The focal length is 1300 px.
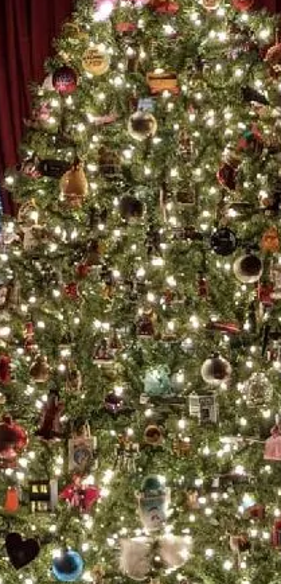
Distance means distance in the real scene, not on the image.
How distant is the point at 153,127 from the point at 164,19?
1.15ft

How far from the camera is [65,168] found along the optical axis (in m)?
3.93

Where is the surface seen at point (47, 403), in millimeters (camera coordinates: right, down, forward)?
(-276, 330, 3864)

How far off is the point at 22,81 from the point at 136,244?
57.3 inches

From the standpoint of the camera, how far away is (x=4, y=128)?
5.11m

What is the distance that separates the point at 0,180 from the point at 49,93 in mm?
1154

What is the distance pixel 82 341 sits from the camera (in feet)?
12.9

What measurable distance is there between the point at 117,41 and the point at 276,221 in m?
0.73

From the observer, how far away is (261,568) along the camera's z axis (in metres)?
3.92

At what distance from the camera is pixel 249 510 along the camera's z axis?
3877mm

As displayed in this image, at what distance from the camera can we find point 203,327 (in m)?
3.88

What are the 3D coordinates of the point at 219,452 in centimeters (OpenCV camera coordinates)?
(24, 48, 389)

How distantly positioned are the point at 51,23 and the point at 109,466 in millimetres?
1984

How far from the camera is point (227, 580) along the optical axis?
391 centimetres

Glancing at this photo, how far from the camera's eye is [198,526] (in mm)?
3879

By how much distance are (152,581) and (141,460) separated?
0.36 m

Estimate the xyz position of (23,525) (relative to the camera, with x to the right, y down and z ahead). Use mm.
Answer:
(-356, 711, 3950)

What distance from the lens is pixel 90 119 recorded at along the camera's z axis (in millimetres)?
3963
